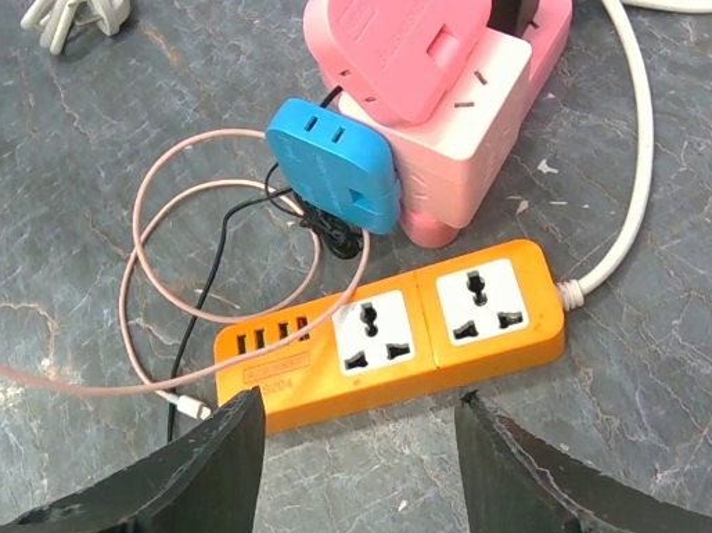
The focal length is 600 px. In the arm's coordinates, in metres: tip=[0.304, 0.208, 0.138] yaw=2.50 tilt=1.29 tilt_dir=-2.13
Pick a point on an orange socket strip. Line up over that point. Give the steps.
Orange socket strip: at (473, 342)
Going straight down, the gripper lands at: (437, 481)
Offset right in the picture ≈ 0.022 m
Offset up in the picture ≈ 0.051 m
Picture right, in the arm's axes = (cos(yaw), sin(yaw)) = (cos(2.50), sin(2.50)) = (-0.801, 0.598)
Picture up, in the arm's axes = (-sin(yaw), cos(yaw)) = (-0.598, -0.801)
Move = offset right × picture right + offset up × picture up = 0.022 × (-0.801, 0.598) + 0.051 × (-0.598, -0.801) = (-0.048, -0.028) m
Target = tip + move = (0.304, 0.208) + (-0.048, -0.028) = (0.256, 0.180) m
Distance to move = √((-0.048)² + (-0.028)²) = 0.056 m
Lined up already (within 0.02 m)? 0.056 ≥ 0.02, so no
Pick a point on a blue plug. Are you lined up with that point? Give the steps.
Blue plug: at (333, 152)
Going straight down, the gripper lands at: (437, 481)
Offset right in the picture ≈ -0.022 m
Offset up in the picture ≈ 0.112 m
Picture right, in the arm's axes = (cos(yaw), sin(yaw)) = (cos(2.50), sin(2.50)) = (-0.801, 0.598)
Picture up, in the arm's axes = (-sin(yaw), cos(yaw)) = (-0.598, -0.801)
Move = offset right × picture right + offset up × picture up = -0.022 × (-0.801, 0.598) + 0.112 × (-0.598, -0.801) = (-0.049, -0.103) m
Target = tip + move = (0.304, 0.208) + (-0.049, -0.103) = (0.255, 0.105) m
Distance to move = √((-0.049)² + (-0.103)²) = 0.114 m
Lined up (within 0.02 m)? 0.114 ≥ 0.02, so no
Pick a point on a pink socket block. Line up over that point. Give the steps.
Pink socket block: at (391, 47)
Going straight down, the gripper lands at: (437, 481)
Offset right in the picture ≈ 0.008 m (measured in the arm's xy plane; from this camera angle, the point appears left of the landing spot)
Offset up in the picture ≈ 0.127 m
Picture right, in the arm's axes = (cos(yaw), sin(yaw)) = (cos(2.50), sin(2.50)) = (-0.801, 0.598)
Picture up, in the arm's axes = (-sin(yaw), cos(yaw)) = (-0.598, -0.801)
Move = offset right × picture right + offset up × picture up = 0.008 × (-0.801, 0.598) + 0.127 × (-0.598, -0.801) = (-0.082, -0.097) m
Target = tip + move = (0.304, 0.208) + (-0.082, -0.097) = (0.222, 0.111) m
Distance to move = √((-0.082)² + (-0.097)²) = 0.127 m
Lined up already (within 0.02 m)? 0.127 ≥ 0.02, so no
